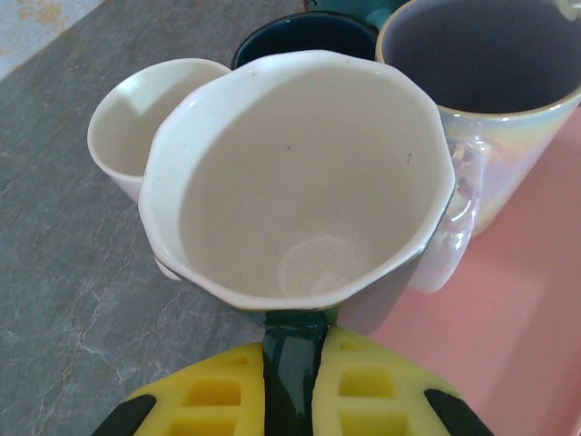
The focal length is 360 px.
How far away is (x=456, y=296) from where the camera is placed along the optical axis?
210 mm

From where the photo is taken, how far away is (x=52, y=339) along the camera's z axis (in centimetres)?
24.0

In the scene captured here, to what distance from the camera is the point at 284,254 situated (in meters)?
0.15

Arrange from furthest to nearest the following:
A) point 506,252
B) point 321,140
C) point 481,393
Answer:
point 506,252, point 481,393, point 321,140

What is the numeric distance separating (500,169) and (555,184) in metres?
0.13

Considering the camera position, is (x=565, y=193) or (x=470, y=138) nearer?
(x=470, y=138)

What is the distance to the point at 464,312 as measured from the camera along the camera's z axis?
0.21 metres

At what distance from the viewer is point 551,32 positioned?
157mm

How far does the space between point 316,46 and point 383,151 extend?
0.15 m

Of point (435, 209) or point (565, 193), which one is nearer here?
point (435, 209)

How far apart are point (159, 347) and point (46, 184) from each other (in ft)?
0.63

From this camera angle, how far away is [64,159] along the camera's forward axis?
1.067 feet

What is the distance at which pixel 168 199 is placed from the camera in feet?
0.34

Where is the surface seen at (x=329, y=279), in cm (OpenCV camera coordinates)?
(1.8, 2.4, 14.5)

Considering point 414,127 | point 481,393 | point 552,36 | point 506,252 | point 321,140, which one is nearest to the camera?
point 414,127

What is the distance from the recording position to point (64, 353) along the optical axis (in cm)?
23.4

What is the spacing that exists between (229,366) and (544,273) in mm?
213

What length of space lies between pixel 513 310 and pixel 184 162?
19.8cm

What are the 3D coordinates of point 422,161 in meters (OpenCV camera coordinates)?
(0.038, -0.016, 0.098)

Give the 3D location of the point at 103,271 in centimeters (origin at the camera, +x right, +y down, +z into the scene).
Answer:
(-13.3, 3.8, 26.0)

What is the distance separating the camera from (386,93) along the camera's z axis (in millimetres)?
105

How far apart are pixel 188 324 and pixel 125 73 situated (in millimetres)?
287

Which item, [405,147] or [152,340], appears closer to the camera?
[405,147]
